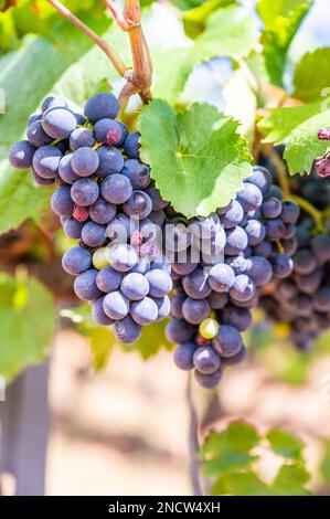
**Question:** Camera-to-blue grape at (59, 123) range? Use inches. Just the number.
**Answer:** 19

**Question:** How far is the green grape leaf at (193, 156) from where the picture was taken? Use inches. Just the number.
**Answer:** 20

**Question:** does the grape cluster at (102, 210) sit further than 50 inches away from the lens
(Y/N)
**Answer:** N.

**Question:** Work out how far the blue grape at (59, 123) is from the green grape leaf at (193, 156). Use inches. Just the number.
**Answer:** 3

